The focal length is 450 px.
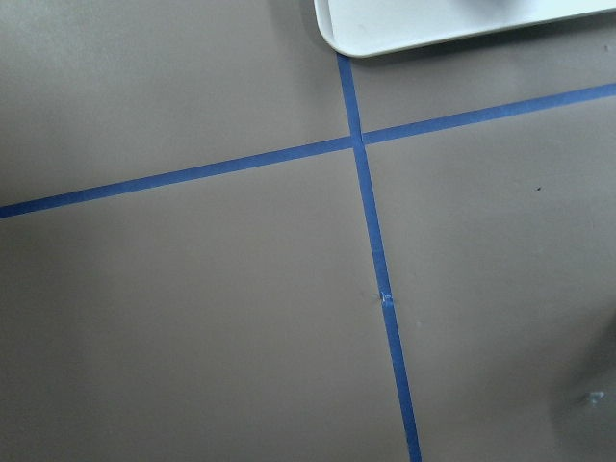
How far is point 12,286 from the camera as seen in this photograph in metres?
0.399

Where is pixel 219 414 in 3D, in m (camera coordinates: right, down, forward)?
(-0.078, 0.159, 0.393)

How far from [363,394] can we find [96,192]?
0.288 metres

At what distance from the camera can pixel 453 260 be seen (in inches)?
14.60

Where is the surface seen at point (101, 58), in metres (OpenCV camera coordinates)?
(-0.177, -0.150, 0.381)

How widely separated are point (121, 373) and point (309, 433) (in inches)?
6.85

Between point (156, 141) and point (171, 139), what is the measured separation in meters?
0.014

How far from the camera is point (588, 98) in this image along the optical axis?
356 millimetres

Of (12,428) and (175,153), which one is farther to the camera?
(12,428)

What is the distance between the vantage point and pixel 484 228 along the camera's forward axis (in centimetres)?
36.8

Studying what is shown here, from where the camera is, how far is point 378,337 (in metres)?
0.379

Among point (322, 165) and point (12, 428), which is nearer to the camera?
point (322, 165)

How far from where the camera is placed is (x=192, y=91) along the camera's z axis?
0.378 meters

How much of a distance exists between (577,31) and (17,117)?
472 mm

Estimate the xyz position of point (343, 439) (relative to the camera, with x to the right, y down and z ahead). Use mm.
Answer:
(30, 178, 387)

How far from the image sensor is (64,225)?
0.393m

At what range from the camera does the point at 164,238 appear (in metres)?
0.387

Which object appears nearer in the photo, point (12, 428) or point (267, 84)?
point (267, 84)

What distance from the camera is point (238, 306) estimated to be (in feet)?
1.267

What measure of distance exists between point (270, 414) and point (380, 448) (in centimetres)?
9.9

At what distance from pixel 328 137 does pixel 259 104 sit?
64mm
